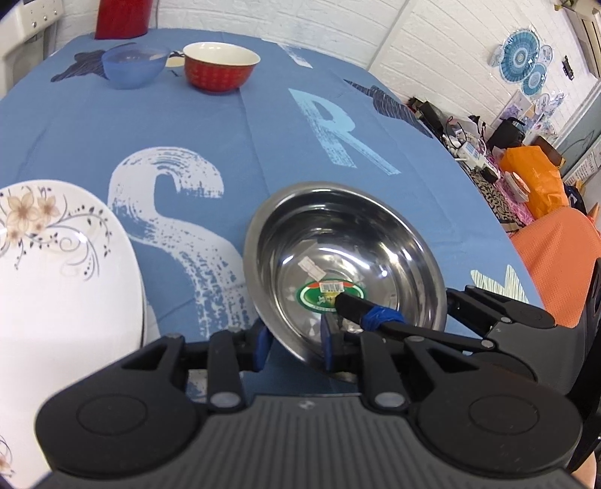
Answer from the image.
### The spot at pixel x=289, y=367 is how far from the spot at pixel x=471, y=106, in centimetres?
about 137.7 cm

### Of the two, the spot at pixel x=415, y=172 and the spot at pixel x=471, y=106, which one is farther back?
the spot at pixel x=471, y=106

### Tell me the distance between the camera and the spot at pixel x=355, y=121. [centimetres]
about 43.3 cm

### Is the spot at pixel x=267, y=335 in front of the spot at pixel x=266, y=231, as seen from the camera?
yes

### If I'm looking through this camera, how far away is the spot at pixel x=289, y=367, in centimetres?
about 16.9 cm

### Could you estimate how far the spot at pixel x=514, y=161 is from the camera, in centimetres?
about 100.7 cm

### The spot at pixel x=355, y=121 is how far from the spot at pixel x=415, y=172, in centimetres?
about 13.2 cm

